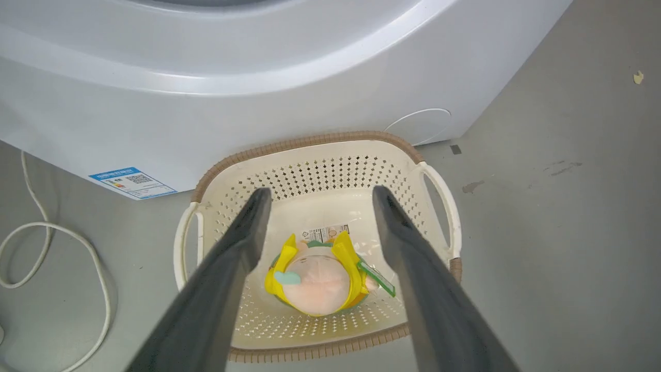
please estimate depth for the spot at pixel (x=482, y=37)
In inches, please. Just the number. 9.8
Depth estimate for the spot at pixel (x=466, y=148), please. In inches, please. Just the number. 19.2
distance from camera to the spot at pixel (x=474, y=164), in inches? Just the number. 18.7
